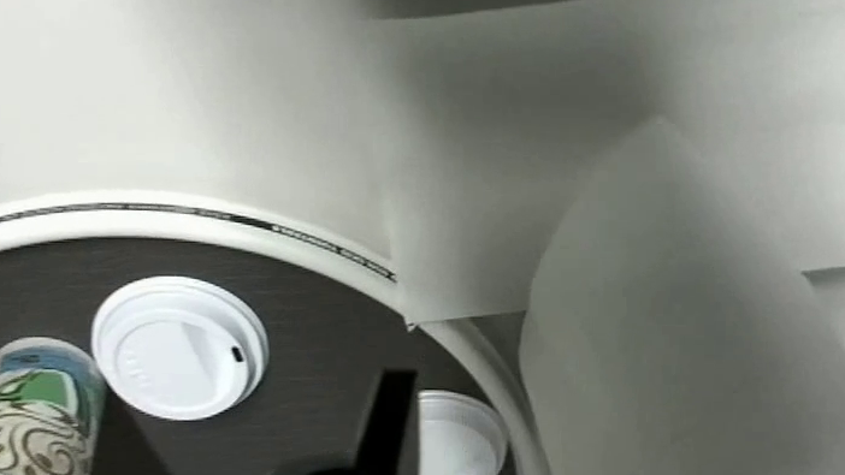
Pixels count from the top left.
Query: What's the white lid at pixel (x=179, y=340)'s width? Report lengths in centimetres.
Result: 9 cm
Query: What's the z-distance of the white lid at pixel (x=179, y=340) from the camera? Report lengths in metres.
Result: 0.47 m
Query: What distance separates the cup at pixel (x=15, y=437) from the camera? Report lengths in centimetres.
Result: 41 cm
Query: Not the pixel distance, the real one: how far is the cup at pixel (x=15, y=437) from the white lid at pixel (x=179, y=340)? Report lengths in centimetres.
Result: 9 cm
